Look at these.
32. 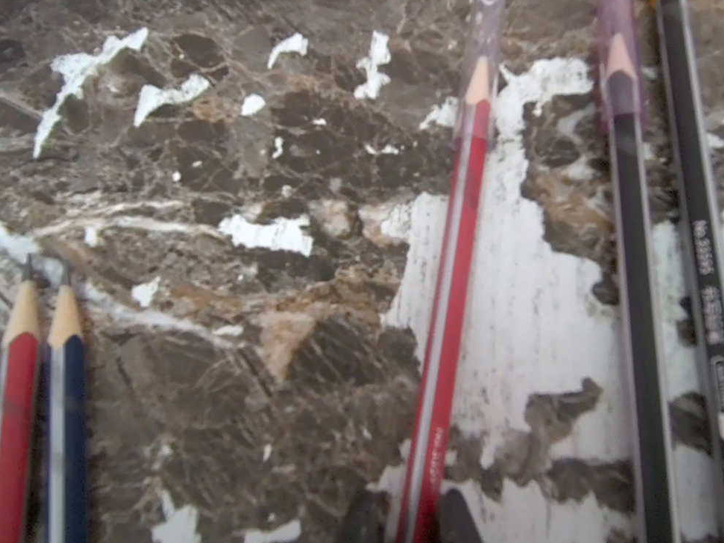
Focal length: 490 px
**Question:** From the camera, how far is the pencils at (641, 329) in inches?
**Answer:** 3.9 in

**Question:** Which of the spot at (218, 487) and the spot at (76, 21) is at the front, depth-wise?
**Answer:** the spot at (218, 487)

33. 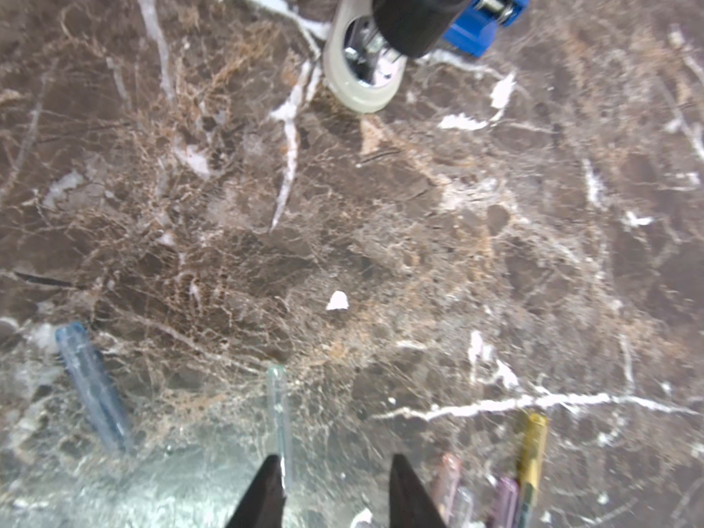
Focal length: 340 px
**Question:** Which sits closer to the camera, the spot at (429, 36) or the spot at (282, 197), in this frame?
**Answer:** the spot at (429, 36)

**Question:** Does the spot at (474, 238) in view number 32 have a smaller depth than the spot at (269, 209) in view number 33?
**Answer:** yep

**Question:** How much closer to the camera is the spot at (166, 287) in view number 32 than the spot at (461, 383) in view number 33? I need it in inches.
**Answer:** 2.7 in

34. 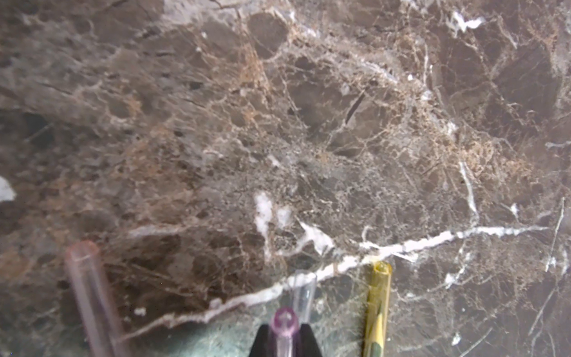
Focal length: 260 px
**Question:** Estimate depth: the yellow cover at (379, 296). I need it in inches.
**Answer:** 5.1 in

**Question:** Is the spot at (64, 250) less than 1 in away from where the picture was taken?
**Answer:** nope

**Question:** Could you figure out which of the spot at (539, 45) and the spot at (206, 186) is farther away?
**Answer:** the spot at (539, 45)

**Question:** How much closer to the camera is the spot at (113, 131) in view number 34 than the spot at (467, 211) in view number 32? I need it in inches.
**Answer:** 0.9 in

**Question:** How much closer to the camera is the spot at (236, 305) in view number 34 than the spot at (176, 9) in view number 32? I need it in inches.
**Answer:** 1.4 in

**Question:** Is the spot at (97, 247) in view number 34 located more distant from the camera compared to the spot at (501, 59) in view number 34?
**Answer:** nope

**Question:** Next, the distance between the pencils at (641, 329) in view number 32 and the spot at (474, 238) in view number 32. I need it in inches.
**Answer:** 1.6 in

